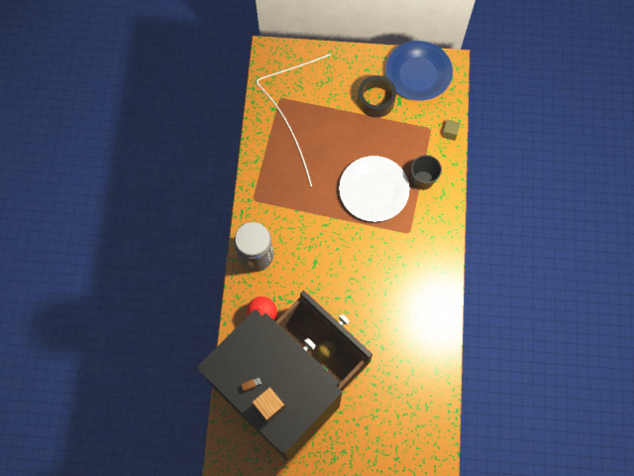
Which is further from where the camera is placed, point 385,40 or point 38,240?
point 38,240

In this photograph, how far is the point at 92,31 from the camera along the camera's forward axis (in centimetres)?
305.7

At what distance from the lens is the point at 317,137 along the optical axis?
221.4 centimetres

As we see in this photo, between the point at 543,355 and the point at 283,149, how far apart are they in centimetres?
111.1

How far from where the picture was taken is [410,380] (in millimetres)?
2019

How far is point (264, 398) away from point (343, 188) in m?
0.655

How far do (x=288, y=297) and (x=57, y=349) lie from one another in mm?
996

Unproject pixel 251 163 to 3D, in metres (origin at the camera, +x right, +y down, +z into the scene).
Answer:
(-0.169, -0.192, 2.192)

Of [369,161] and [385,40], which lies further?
[385,40]

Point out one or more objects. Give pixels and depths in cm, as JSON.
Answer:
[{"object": "ball", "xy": [326, 349], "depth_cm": 198.4}]

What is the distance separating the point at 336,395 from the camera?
5.731ft

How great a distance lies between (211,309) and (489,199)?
990 mm

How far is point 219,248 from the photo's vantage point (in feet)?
9.202

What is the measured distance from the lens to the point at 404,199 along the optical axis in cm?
214.3

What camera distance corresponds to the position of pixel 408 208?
84.73 inches

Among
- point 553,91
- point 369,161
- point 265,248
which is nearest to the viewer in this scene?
point 265,248

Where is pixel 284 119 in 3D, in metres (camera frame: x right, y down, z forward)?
(-0.084, -0.308, 2.226)

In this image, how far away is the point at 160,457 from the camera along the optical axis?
259.9 cm
